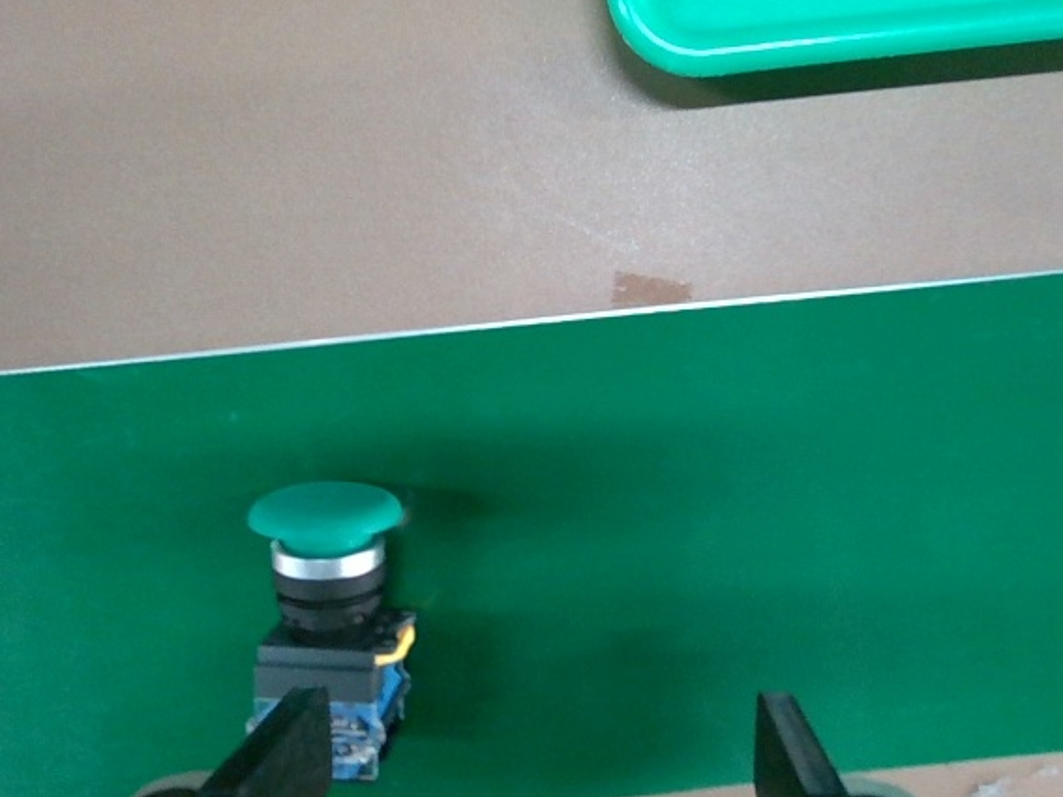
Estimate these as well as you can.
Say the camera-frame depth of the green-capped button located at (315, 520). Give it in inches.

about 7.7 inches

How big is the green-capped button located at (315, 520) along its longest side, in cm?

about 4.2 centimetres

